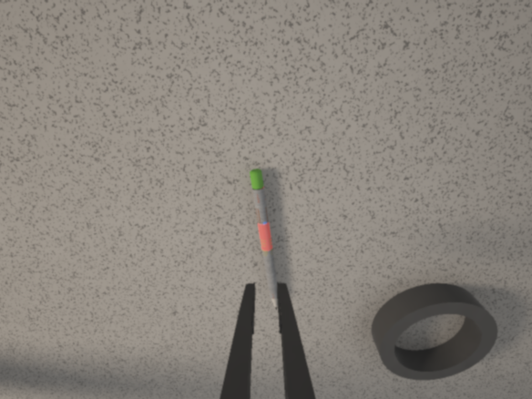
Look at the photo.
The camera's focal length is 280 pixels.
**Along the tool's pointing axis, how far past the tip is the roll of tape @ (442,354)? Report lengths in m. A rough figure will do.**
About 0.06 m.

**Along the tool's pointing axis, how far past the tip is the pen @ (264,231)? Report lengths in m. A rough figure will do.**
About 0.06 m.

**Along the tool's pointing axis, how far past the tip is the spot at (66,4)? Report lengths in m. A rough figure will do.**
About 0.07 m.

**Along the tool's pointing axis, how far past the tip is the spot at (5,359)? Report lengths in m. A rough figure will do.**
About 0.08 m.

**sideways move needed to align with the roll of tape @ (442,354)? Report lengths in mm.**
Right: 176 mm.

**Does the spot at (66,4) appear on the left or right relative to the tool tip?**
Left.

